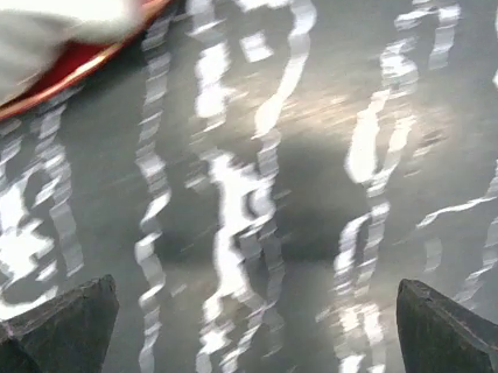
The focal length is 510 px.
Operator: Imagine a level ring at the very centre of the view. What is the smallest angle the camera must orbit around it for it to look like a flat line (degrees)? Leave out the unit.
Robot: 84
